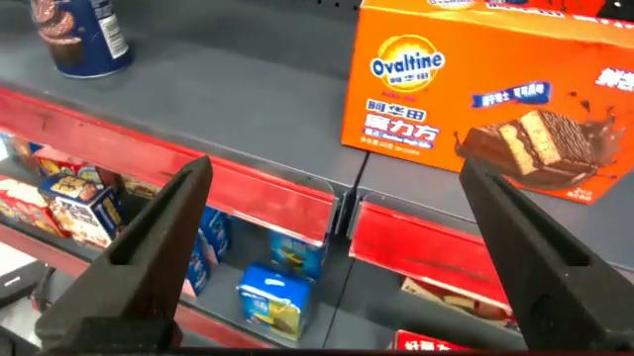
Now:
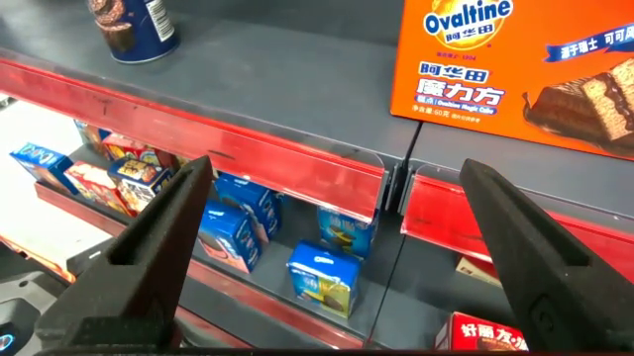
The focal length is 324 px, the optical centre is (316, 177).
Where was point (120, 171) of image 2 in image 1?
[54, 188]
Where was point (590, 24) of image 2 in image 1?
[504, 80]
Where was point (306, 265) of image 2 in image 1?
[257, 288]
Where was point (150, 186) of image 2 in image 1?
[89, 205]
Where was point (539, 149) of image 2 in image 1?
hidden
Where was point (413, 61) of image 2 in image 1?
[361, 98]
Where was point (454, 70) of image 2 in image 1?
[397, 108]
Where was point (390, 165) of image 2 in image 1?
[340, 192]
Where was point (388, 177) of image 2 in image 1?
[338, 203]
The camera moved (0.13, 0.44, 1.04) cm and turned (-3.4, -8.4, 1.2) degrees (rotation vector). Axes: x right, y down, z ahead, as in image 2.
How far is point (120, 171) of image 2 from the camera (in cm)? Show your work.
Same point in image 1: (54, 188)
Lens distortion: small
Corrected for the turn = (54, 188) rotated by (3.4, 8.4, -1.2) degrees = (125, 173)
Disparity in x = 125 - 120 = 5 px, too small to triangulate
Depth by eye ≈ 58.9 cm
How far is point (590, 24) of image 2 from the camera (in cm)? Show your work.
Same point in image 1: (504, 80)
Lens distortion: small
Corrected for the turn = (504, 80) rotated by (3.4, 8.4, -1.2) degrees = (576, 42)
Disparity in y = 42 - 24 = 18 px
Pixels from centre = 42 - 177 = -135 px
Depth = (focal length * move down - pixels from centre * move ahead) / disparity = (324 * 0.44 - (-135) * 1.04) / 18 = (142.56 - (-140.4)) / 18 = 282.96 / 18 = 15.7 cm
